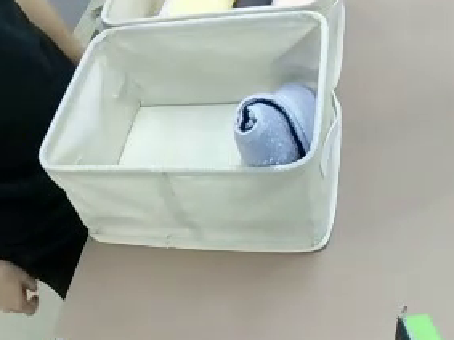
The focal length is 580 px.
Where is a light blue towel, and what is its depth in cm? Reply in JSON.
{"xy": [275, 122], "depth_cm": 48.0}
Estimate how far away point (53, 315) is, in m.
1.687
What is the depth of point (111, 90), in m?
0.710
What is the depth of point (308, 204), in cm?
52.7
